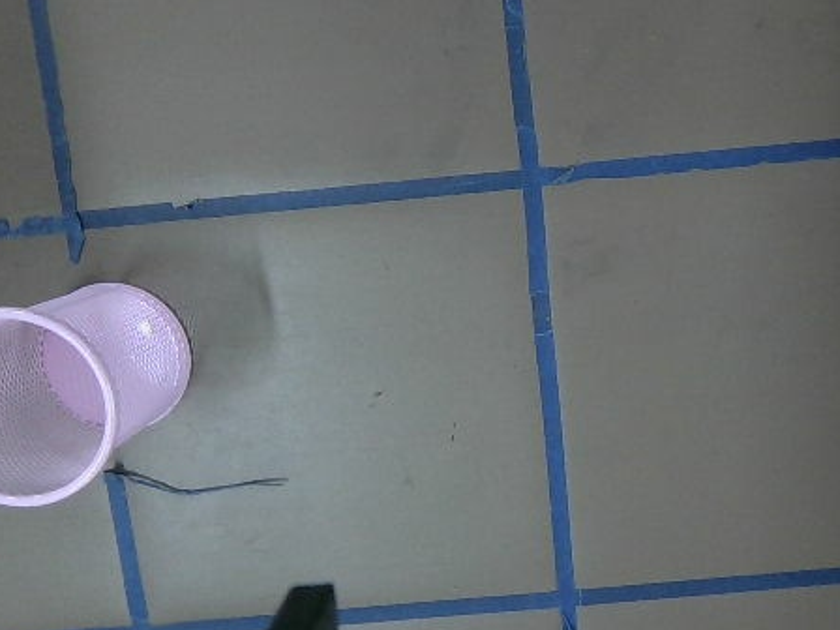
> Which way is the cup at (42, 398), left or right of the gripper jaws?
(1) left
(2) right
1
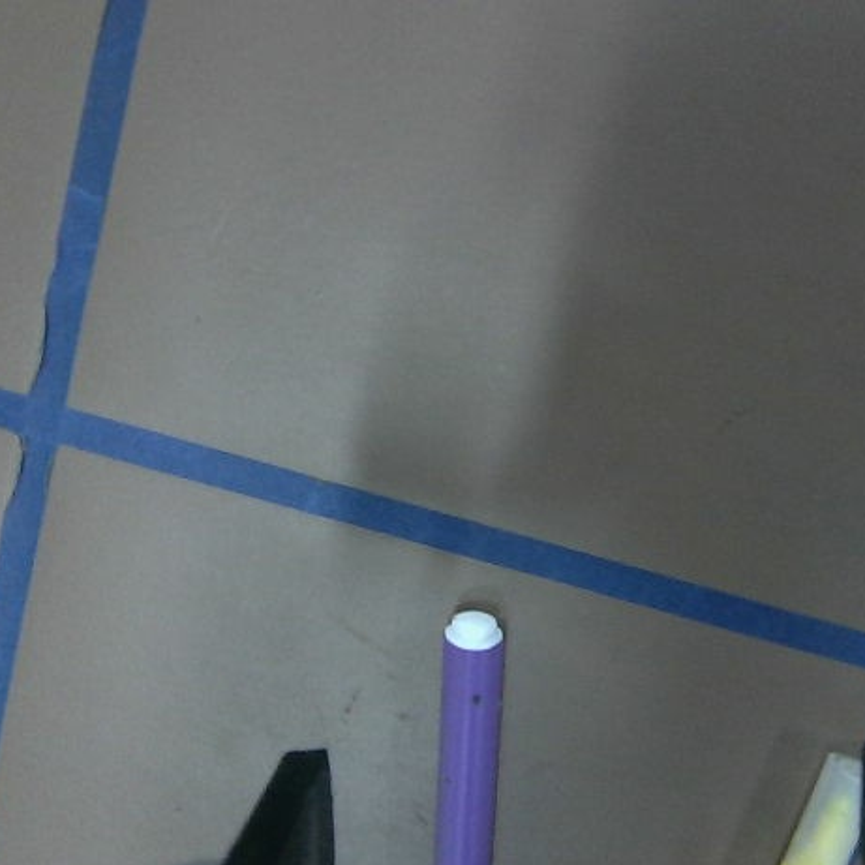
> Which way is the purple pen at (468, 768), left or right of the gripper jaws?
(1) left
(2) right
1
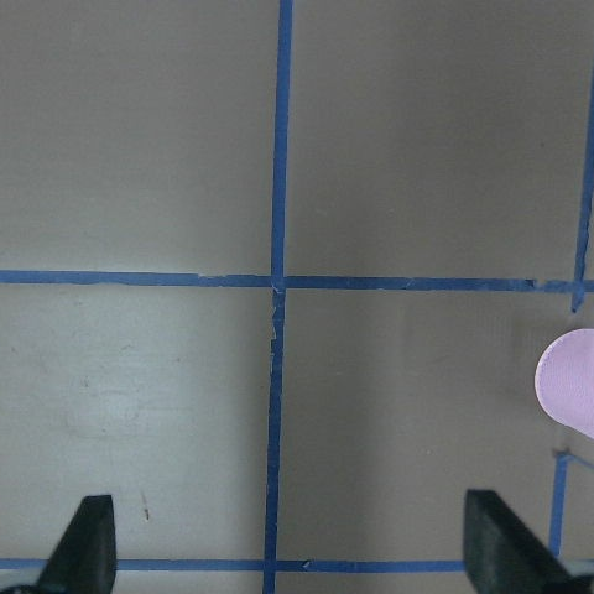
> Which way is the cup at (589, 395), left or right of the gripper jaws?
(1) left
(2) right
2
